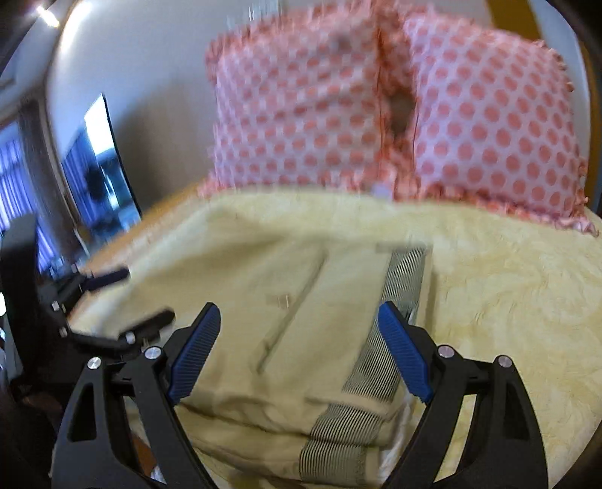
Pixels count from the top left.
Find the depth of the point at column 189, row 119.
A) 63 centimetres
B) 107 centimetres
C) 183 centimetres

A

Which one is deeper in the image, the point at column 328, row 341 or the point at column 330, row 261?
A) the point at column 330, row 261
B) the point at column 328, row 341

A

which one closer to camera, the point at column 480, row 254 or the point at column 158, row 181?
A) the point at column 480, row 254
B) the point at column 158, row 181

A

